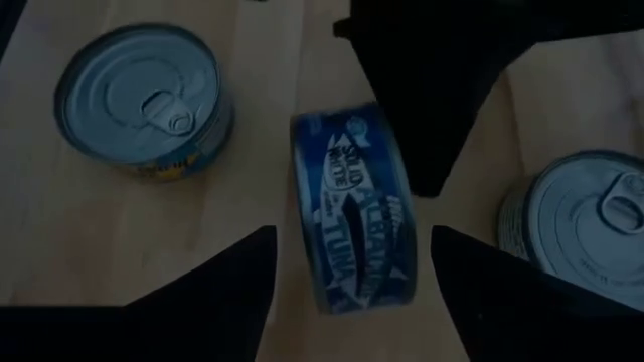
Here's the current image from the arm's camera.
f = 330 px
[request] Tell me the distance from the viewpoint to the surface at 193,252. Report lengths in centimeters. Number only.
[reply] 17.5
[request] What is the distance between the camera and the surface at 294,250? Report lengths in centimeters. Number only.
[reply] 17.6
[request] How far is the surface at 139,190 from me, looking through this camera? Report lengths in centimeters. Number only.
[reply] 18.6
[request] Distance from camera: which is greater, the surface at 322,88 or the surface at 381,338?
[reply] surface at 322,88
